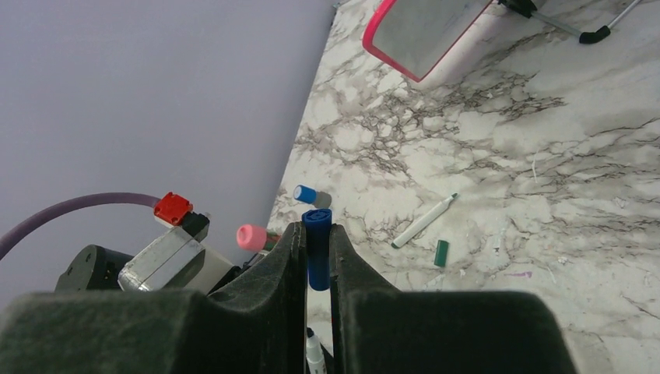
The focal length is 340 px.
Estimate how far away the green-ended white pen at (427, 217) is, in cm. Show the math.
Actual size ≈ 10.8 cm
Edge pixels: (392, 245), (457, 194)
Size in pixels = √((457 − 392)² + (245 − 194)²) = 83 px
Depth = focal length × actual size / size in pixels = 340 × 10.8 / 83 = 44.2 cm
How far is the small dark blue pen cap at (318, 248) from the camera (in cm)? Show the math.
Actual size ≈ 3.6 cm
Edge pixels: (316, 210), (321, 290)
Size in pixels = √((321 − 316)² + (290 − 210)²) = 80 px
Depth = focal length × actual size / size in pixels = 340 × 3.6 / 80 = 15.3 cm
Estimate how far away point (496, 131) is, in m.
0.402
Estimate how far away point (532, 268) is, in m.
0.329
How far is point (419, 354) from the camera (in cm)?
3.0
